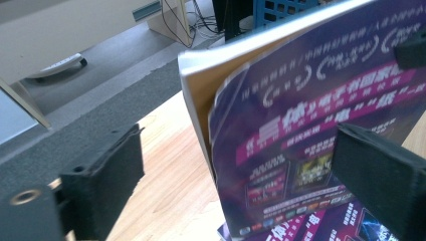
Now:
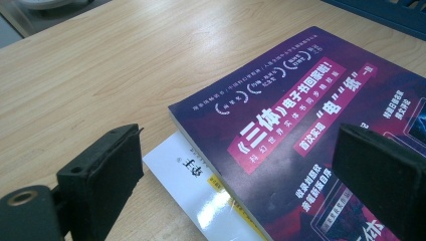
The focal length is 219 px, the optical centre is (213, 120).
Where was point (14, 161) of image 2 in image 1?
out of view
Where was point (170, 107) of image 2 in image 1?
[218, 230]
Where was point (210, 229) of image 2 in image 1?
out of view
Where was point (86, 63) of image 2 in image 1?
[139, 182]
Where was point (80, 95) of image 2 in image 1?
[142, 212]
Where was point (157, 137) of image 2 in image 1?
out of view
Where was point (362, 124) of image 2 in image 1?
[332, 230]
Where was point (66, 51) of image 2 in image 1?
hidden
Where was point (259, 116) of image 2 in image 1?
[273, 231]
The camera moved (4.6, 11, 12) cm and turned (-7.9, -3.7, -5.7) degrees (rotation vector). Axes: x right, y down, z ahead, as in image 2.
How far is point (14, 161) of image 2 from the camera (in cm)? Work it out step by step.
Match in image 1: out of view, so can't triangulate
Depth: about 19.5 cm
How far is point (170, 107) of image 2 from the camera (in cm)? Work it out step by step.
Match in image 1: (218, 230)
Lens distortion: small
With the camera's turn undone = (218, 230) rotated by (7.9, 3.7, 5.7) degrees = (223, 195)
Disparity in y = 195 - 107 = 88 px
Pixels from centre = 195 - 120 = 75 px
Depth = (focal length * move down - pixels from centre * move ahead) / disparity = (219 * 11 - 75 * 12) / 88 = (2409 - 900) / 88 = 1509 / 88 = 17.1 cm
